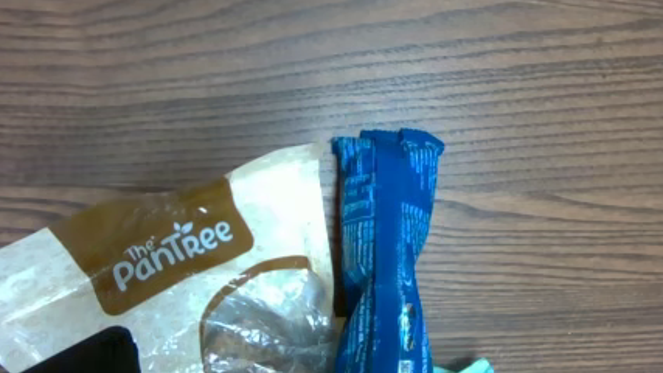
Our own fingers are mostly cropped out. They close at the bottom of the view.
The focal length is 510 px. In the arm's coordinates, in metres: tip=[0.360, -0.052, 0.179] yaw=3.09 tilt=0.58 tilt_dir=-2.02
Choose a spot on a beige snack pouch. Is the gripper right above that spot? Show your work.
Beige snack pouch: pixel (193, 264)
Spot straight below the gripper: (313, 269)
Offset right in the image ≈ -0.055 m
Offset up in the image ≈ 0.003 m
Image right, in the arm's axes = (cos(yaw), sin(yaw)) = (cos(3.09), sin(3.09)) = (-0.999, 0.052)
Image up, in the arm's axes = (-sin(yaw), cos(yaw)) = (-0.052, -0.999)
Move = offset right × image right + offset up × image up = -0.055 × (-0.999, 0.052) + 0.003 × (-0.052, -0.999) = (0.055, -0.006) m
Goal = tip + move = (0.360, -0.052) + (0.055, -0.006) = (0.415, -0.058) m
Distance to move = √(0.055² + (-0.006)²) = 0.055 m
Lined up (within 0.02 m)? 0.055 ≥ 0.02, so no
